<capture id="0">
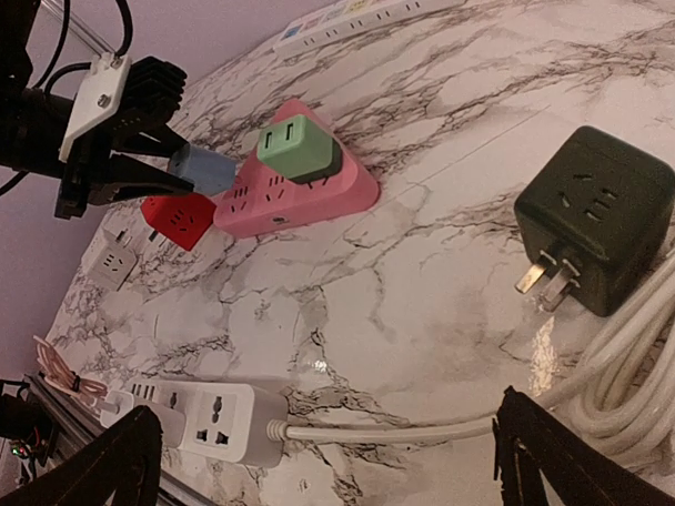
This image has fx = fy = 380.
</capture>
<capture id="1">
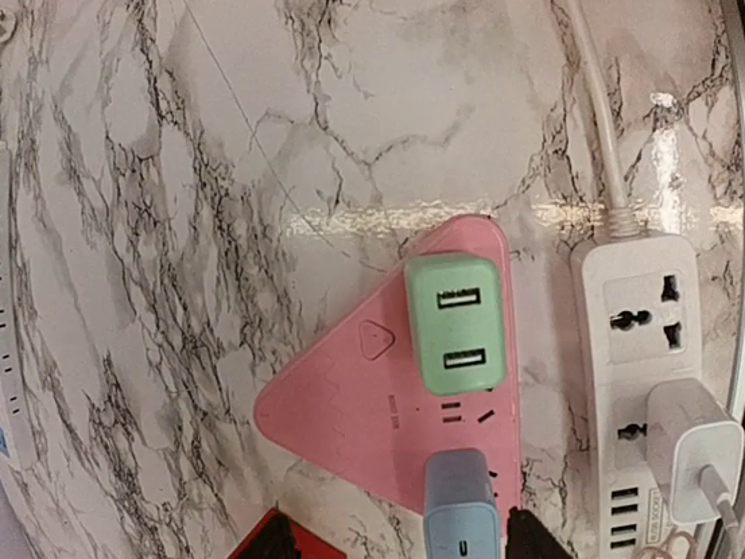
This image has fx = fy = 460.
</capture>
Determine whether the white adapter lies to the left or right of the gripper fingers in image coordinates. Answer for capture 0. left
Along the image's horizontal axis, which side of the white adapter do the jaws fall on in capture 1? left
